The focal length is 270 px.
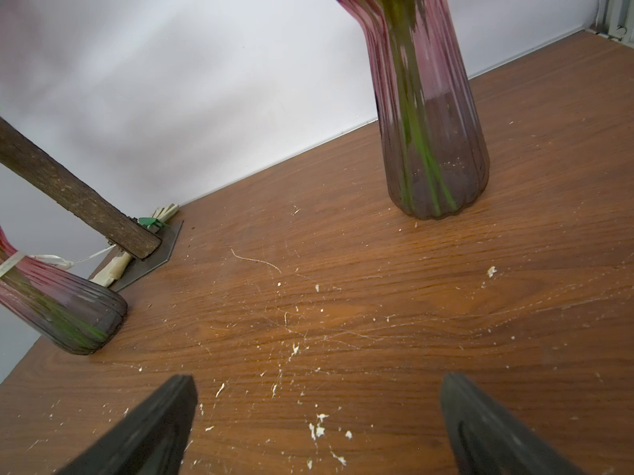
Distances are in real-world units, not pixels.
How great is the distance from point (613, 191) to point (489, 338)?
160mm

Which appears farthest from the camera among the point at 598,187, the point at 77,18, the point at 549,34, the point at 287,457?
the point at 77,18

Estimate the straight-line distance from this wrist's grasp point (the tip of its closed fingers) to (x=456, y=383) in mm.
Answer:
45

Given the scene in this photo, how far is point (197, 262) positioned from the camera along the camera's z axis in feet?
1.576

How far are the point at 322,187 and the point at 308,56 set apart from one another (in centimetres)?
23.6

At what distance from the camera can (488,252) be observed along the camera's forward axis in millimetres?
244

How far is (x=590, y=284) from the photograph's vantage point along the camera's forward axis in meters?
0.195

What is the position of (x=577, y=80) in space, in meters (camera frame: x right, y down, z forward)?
(0.316, -0.179, 0.341)

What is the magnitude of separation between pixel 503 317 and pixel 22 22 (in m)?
0.897

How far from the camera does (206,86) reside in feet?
1.784

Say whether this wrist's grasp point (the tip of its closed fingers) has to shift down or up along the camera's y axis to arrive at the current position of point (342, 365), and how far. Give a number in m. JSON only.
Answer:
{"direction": "down", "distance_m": 0.054}

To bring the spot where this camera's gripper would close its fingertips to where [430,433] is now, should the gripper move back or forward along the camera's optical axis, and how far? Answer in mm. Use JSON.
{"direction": "forward", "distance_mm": 85}

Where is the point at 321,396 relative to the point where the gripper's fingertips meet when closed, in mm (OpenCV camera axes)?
(3, 74, 131)

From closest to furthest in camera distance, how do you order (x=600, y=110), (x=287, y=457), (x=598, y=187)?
(x=287, y=457), (x=598, y=187), (x=600, y=110)

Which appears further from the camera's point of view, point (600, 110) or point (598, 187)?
point (600, 110)

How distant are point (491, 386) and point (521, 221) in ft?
0.471

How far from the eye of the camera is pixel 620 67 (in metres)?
0.322

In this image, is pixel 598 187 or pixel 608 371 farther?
pixel 598 187

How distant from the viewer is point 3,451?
0.380 m

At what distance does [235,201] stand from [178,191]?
25.4 cm

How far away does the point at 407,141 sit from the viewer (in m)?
0.250

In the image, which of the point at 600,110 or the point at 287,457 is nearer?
the point at 287,457

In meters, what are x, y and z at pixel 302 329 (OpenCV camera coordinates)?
(-0.016, 0.090, 0.279)

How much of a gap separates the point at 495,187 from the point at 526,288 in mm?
116

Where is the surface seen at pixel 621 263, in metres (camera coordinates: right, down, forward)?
(0.211, 0.017, 0.195)

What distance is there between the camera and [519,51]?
454 mm

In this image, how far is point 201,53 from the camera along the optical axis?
0.505 meters
